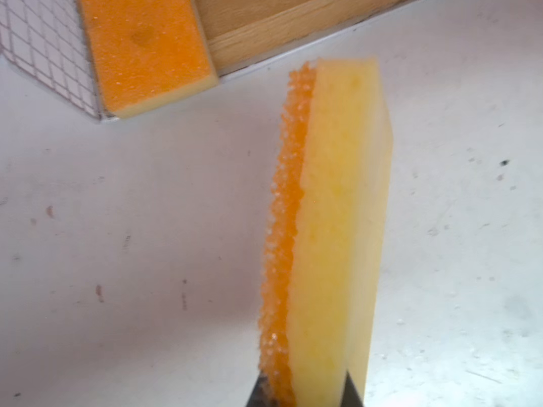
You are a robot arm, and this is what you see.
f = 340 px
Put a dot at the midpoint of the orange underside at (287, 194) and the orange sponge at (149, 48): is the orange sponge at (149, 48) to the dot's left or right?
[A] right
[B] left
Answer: B
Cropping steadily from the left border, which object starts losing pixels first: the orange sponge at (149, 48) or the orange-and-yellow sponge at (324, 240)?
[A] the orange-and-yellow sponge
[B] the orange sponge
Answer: B
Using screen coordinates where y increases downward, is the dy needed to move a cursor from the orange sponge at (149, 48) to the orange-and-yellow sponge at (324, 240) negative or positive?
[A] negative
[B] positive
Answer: B
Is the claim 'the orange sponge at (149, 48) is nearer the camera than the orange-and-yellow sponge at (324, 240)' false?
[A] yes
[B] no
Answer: A
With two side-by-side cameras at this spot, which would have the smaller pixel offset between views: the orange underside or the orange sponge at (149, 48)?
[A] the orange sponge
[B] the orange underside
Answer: A
